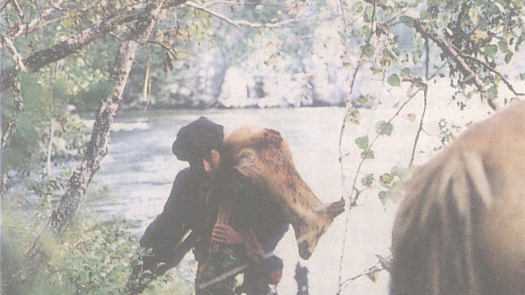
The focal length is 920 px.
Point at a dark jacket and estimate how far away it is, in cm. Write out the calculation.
Location: (202, 217)
Opposite edges: (143, 235), (272, 202)
Size in the image = sqrt((272 - 143)**2 + (235 - 202)**2) = 133 px
True size ~ 69.6 cm
Depth = focal length * true size / size in the image = 920 * 69.6 / 133 = 481.4 cm
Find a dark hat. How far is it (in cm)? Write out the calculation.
Location: (196, 139)
Opposite edges: (174, 153), (222, 126)
Size in the image = sqrt((222 - 174)**2 + (153 - 126)**2) = 55 px
True size ~ 29.1 cm
Depth = focal length * true size / size in the image = 920 * 29.1 / 55 = 486.8 cm
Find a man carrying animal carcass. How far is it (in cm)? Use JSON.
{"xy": [222, 247], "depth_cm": 480.9}
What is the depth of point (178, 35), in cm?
497.6
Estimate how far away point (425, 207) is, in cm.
396.0
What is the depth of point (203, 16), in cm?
496.3
